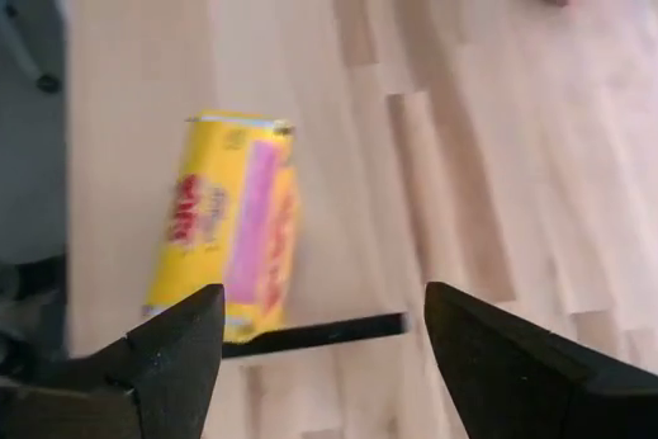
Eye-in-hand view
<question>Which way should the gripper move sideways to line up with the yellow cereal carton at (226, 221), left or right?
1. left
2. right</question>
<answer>1. left</answer>
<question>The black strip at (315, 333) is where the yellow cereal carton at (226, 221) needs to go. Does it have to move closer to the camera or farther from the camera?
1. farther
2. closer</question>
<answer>1. farther</answer>
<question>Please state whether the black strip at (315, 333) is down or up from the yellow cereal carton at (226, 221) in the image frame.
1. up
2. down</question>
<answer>2. down</answer>
